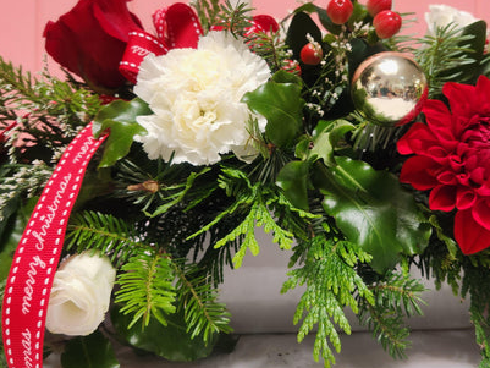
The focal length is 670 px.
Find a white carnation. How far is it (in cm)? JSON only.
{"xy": [199, 100], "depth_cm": 34.1}
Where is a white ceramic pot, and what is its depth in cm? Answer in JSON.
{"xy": [279, 308], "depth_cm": 41.0}
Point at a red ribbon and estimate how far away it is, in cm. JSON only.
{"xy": [42, 268], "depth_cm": 32.3}
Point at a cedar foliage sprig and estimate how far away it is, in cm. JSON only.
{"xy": [326, 292], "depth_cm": 32.8}
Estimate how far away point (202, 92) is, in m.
0.342
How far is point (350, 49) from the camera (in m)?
0.363
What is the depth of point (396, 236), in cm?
33.6
